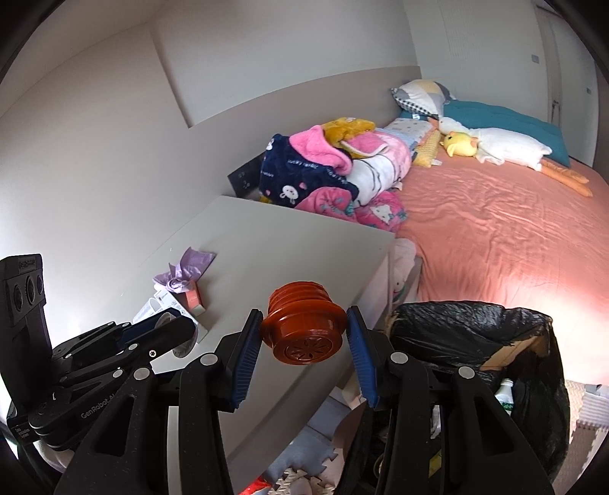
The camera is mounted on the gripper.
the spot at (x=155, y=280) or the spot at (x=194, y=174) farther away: The spot at (x=194, y=174)
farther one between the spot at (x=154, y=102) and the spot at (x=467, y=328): The spot at (x=154, y=102)
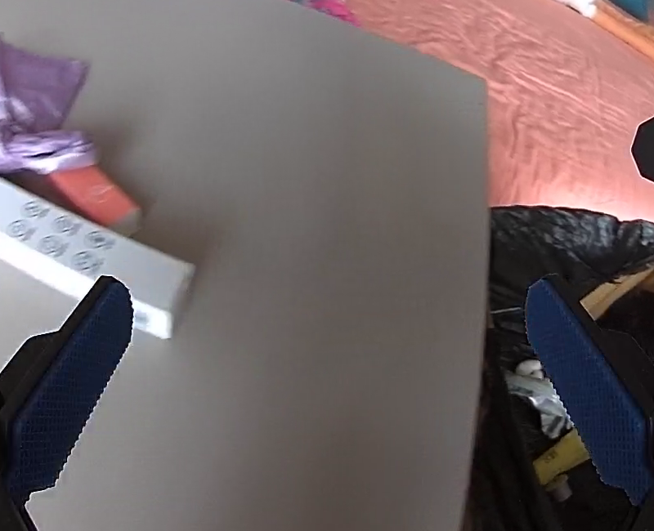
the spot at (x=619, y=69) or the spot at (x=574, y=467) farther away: The spot at (x=619, y=69)
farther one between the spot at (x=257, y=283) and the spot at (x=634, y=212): The spot at (x=634, y=212)
